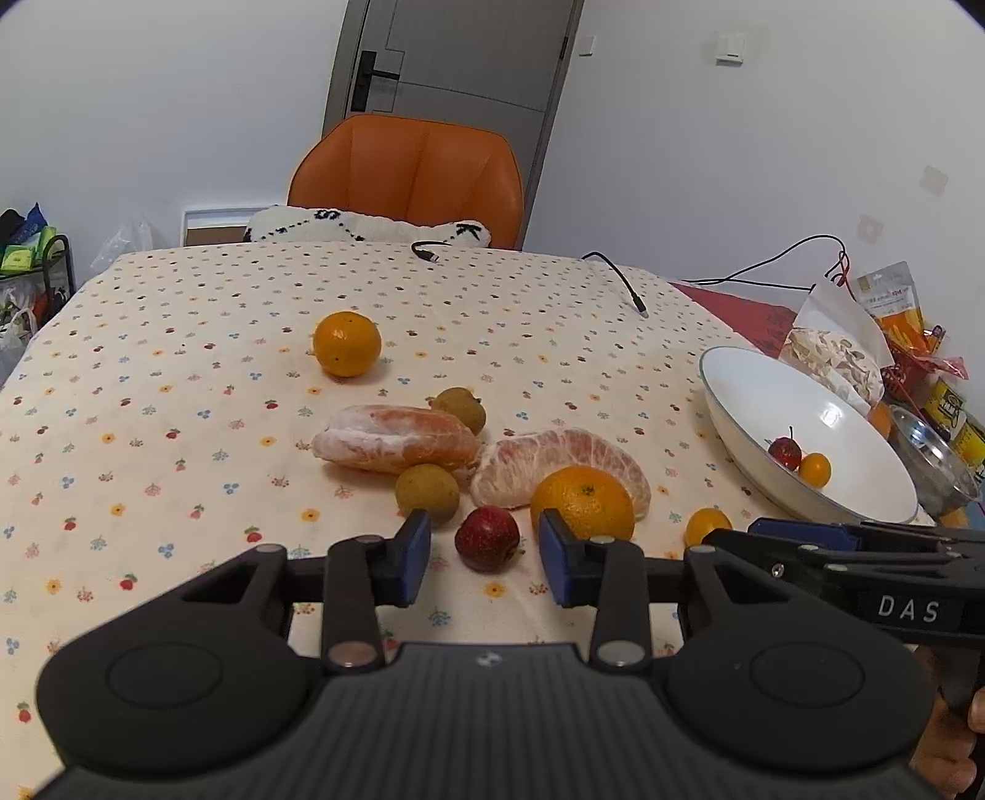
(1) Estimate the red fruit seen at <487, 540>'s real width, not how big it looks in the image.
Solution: Approximately 2.3 cm
